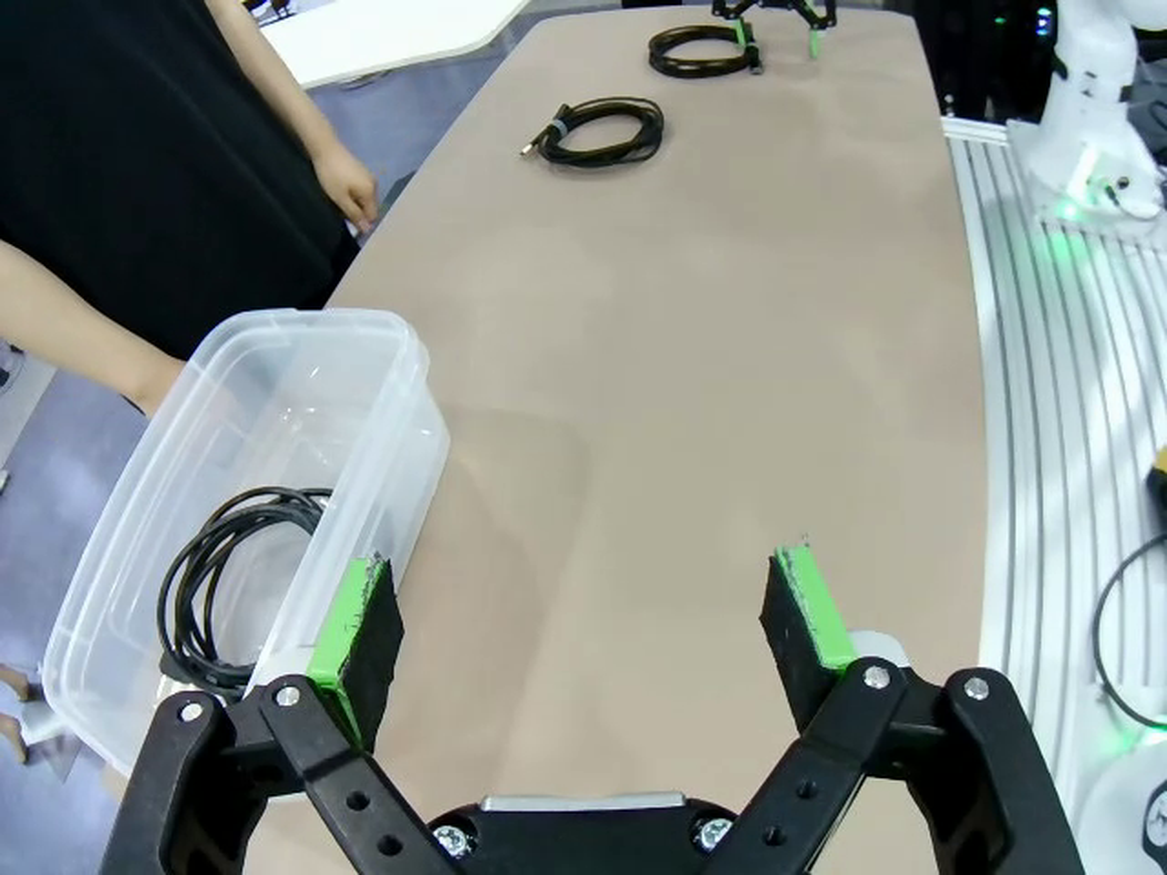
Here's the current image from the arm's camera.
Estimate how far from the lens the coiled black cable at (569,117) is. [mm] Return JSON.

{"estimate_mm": 693}

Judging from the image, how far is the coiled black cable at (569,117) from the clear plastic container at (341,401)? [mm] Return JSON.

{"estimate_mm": 429}

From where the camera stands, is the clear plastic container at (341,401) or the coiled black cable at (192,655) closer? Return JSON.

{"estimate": "coiled black cable"}

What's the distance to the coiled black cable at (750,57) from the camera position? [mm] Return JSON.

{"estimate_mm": 699}

